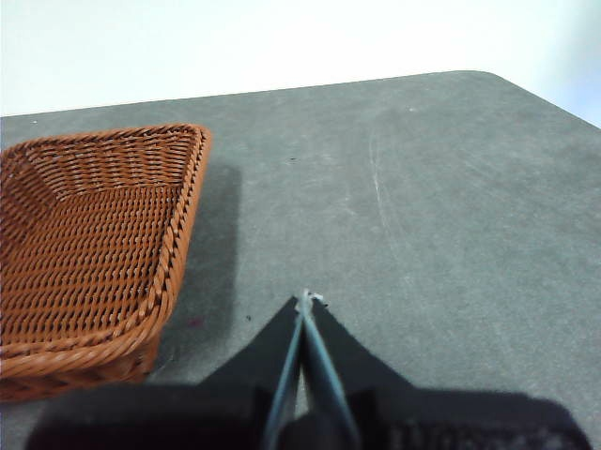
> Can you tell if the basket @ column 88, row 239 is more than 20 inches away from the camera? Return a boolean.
false
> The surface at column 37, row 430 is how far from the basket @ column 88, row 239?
13.3 inches
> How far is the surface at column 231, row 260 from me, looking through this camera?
13.3 inches
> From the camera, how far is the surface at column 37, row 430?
2.1 inches
